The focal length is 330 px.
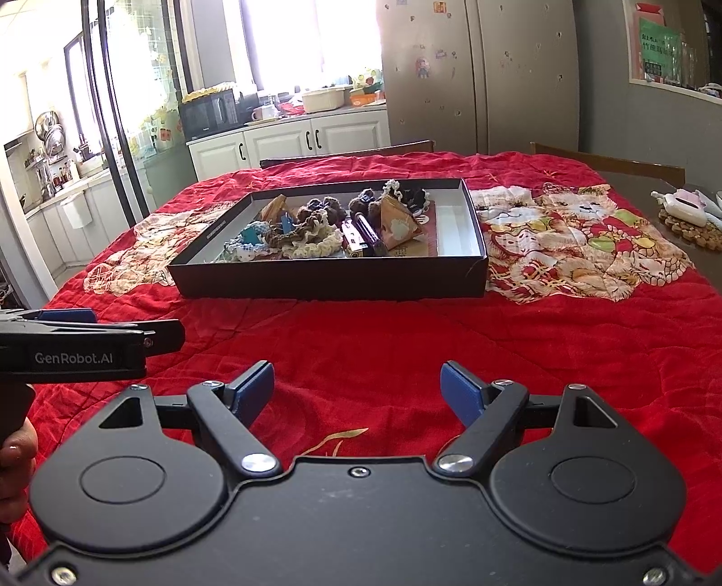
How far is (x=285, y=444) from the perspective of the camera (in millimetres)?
183

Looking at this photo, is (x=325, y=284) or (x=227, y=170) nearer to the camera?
(x=325, y=284)

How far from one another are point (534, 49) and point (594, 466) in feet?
5.35

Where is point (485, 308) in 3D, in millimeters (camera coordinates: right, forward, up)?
(105, 264, -21)

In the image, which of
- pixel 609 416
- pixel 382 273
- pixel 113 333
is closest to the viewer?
pixel 609 416

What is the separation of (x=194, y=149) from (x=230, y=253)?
2.06 meters

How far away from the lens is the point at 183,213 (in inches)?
23.16

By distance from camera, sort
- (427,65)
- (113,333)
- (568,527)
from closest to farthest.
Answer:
(568,527), (113,333), (427,65)

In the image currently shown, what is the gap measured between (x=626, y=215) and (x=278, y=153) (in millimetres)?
1908

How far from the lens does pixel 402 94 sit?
4.276 ft

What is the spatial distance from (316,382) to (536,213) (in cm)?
36.0

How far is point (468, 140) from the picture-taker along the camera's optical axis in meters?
1.36

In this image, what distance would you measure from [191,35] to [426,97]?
6.283 feet

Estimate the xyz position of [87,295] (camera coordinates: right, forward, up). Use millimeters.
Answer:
(-412, 388, -17)

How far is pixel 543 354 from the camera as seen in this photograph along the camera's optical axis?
0.702 ft

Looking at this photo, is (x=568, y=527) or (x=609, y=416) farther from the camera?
(x=609, y=416)

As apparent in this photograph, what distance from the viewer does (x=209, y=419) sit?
0.07 meters

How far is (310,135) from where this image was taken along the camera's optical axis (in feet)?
5.98

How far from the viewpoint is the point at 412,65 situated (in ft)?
3.99

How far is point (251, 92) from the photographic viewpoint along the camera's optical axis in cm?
191.4

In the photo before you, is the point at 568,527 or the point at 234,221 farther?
the point at 234,221

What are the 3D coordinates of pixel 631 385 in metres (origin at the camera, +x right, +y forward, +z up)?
(0.193, 0.170, -0.072)

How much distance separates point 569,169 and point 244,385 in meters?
0.67
